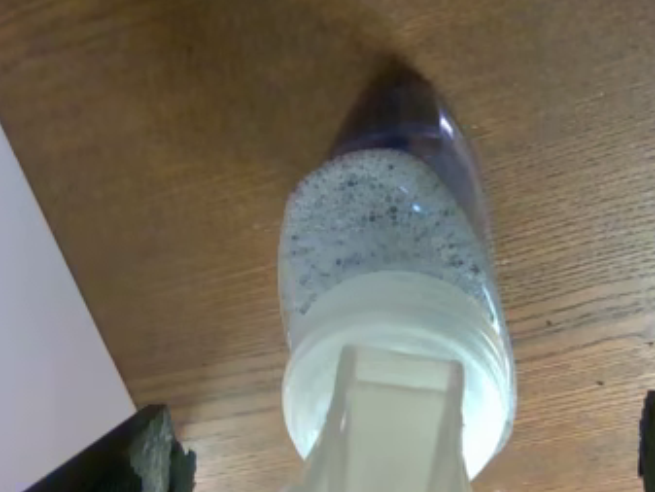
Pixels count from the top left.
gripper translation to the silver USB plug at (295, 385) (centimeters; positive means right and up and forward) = No silver USB plug in view.
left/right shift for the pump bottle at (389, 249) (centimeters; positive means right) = 0.1
